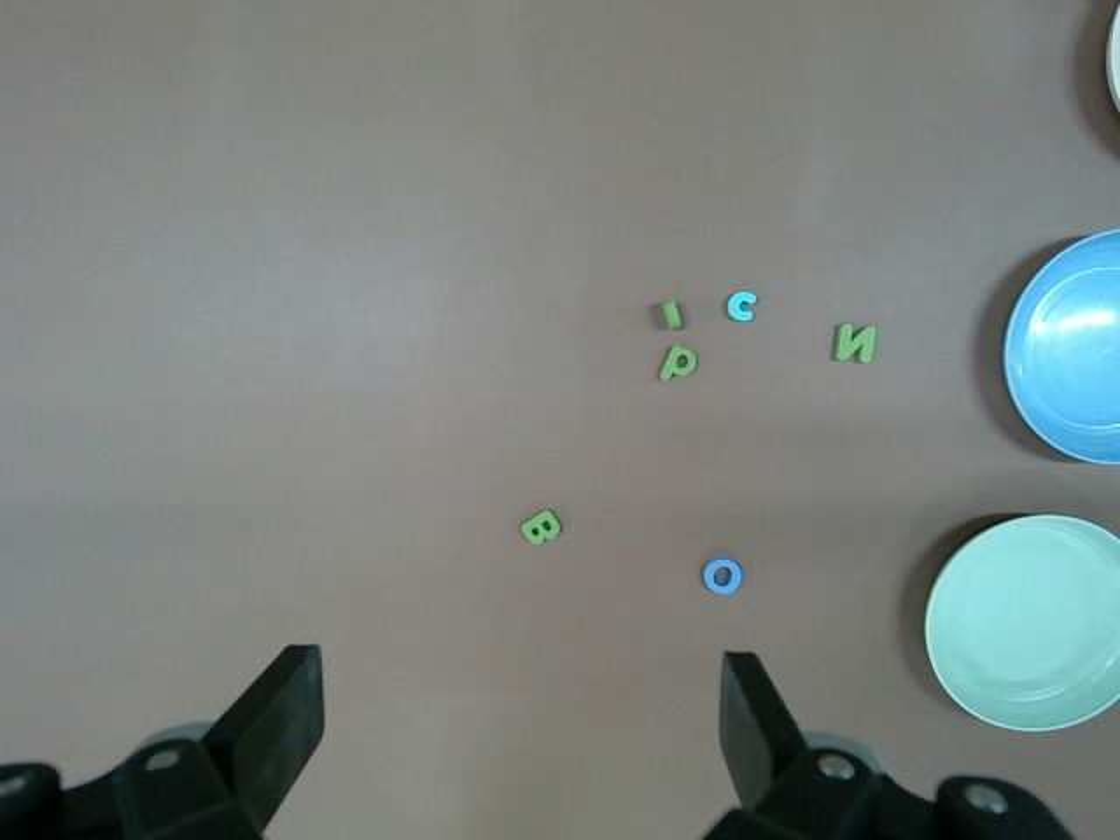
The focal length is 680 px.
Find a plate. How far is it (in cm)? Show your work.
Position in the image: (1063, 328)
Endpoints: (1062, 252), (1062, 450)
Size in the image = 450 - 252 = 198 px
Actual size ≈ 16.9 cm
Distance = focal length * actual size / size in the image = 680 * 16.9 / 198 = 58.0 cm
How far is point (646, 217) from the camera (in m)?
0.591
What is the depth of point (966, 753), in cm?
63.6
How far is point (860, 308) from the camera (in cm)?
59.5
